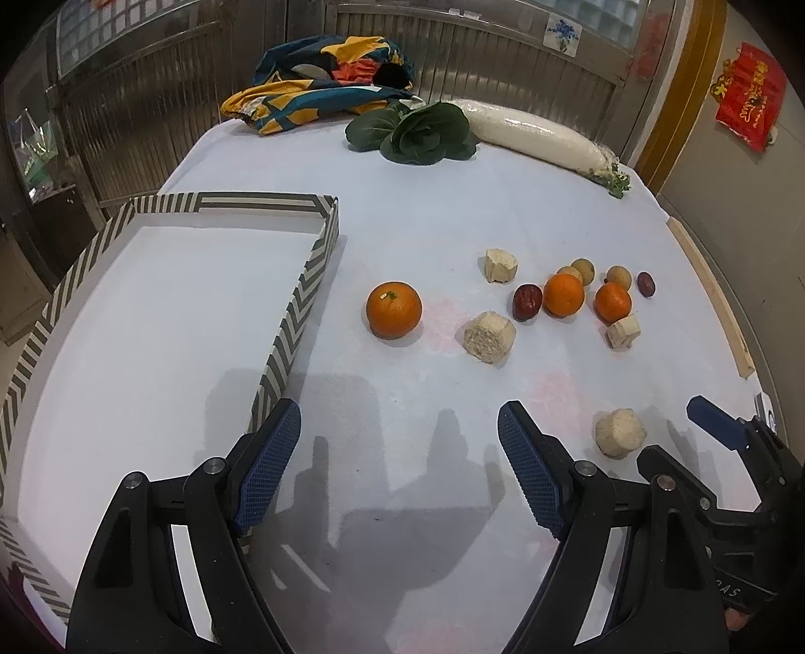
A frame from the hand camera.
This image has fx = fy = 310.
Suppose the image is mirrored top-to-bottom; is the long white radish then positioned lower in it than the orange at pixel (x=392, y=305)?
Yes
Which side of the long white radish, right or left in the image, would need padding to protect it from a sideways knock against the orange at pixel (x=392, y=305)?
Left
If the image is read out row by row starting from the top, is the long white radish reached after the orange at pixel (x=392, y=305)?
No
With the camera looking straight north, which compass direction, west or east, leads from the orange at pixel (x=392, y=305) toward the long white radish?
East
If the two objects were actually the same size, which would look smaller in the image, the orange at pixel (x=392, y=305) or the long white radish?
The long white radish
